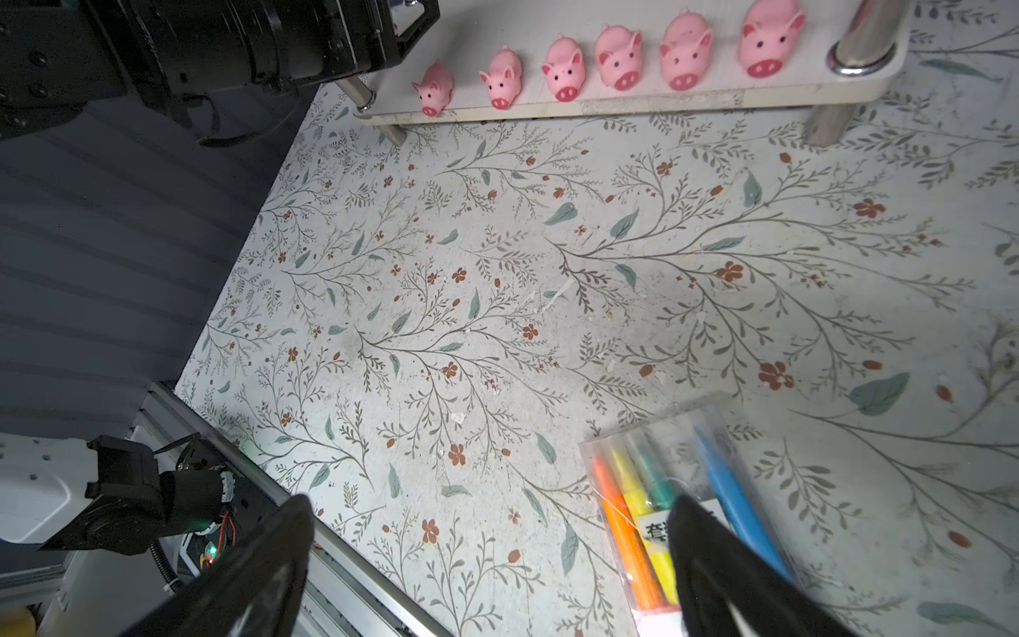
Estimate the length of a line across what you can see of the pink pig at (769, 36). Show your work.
Actual size ≈ 3.3 cm
Endpoints: (742, 26), (794, 46)
Apparent size = √((794 - 742)² + (46 - 26)²) = 56 px
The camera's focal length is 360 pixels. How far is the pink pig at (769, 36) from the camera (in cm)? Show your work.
Distance from the camera = focal length × actual size / apparent size = 360 × 3.3 / 56 = 21.2 cm
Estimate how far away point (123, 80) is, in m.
0.192
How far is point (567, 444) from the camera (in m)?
0.285
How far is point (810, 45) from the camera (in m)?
0.231
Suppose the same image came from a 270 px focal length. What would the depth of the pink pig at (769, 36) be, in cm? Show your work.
Distance from the camera = focal length × actual size / apparent size = 270 × 3.3 / 56 = 15.9 cm
